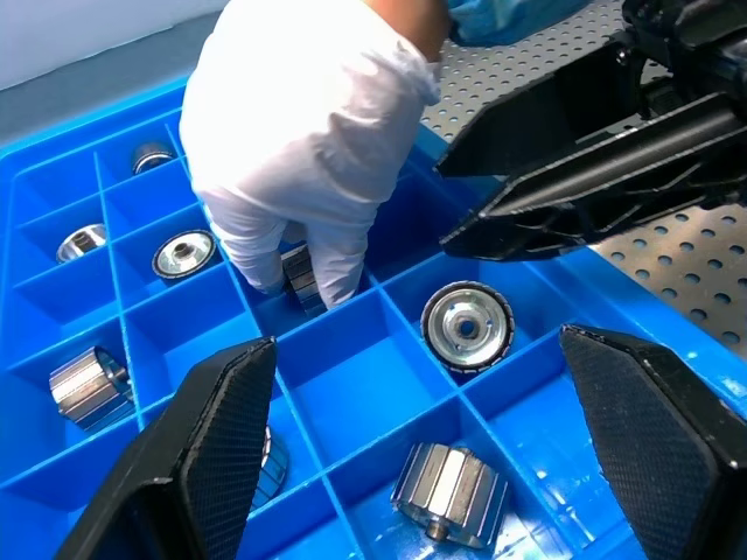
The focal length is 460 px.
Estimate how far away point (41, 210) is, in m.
0.300
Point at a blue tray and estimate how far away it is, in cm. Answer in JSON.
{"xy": [362, 390], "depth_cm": 20.7}
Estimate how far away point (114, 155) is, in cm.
31.0
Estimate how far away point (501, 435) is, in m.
0.183
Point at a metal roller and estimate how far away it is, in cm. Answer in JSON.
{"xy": [449, 492], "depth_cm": 15.1}
